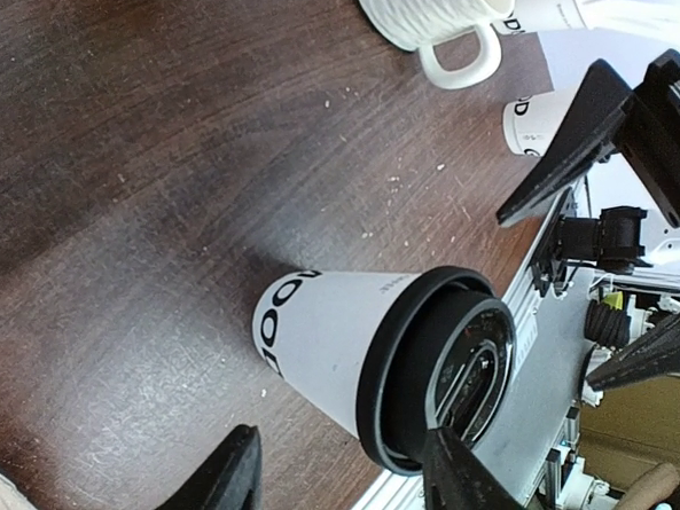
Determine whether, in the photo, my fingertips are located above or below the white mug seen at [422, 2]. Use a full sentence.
In the photo, the fingertips are below the white mug seen at [422, 2].

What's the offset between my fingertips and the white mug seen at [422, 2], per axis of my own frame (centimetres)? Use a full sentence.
In gripper coordinates, the offset from the fingertips to the white mug seen at [422, 2] is 5.1 cm right, 14.3 cm up and 19.9 cm forward.

